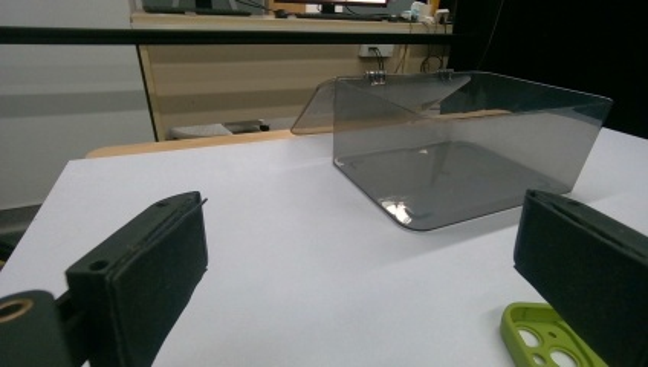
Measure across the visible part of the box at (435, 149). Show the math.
Real size ≈ 26.1 cm
Endpoints: (331, 154), (593, 144)
Size in pixels = √((593 − 331)² + (154 − 144)²) = 262 px
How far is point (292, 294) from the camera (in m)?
0.21
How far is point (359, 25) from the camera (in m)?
1.50
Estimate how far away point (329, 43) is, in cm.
117.2
